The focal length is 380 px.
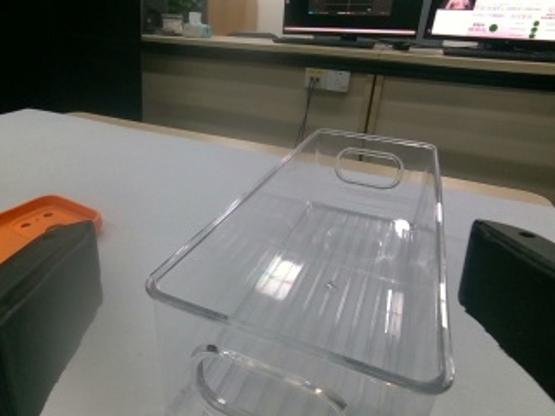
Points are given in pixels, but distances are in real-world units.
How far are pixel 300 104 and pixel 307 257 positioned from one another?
1.348 meters

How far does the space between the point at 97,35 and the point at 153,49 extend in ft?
0.784

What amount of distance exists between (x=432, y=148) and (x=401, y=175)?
0.112 feet

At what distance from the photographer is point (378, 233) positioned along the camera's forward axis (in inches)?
12.69

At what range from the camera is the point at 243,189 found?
15.14 inches

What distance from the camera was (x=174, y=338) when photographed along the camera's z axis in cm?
13.1

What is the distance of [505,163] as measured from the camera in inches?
56.26

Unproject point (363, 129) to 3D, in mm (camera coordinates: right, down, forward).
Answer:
(337, -313, 1529)

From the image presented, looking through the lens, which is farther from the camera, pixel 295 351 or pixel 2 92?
pixel 2 92

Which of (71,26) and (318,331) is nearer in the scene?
(318,331)

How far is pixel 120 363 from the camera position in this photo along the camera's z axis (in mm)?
185

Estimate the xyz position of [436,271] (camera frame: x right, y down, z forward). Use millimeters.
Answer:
(63, 25, 155)

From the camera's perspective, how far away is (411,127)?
4.840 ft

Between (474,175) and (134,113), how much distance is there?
4.314 ft

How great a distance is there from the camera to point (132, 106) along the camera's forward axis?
55.11 inches

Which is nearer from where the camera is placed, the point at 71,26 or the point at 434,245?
the point at 434,245

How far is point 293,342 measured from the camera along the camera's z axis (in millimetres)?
111

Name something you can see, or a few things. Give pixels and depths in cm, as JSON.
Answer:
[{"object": "bin", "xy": [313, 286], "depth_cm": 25.2}]
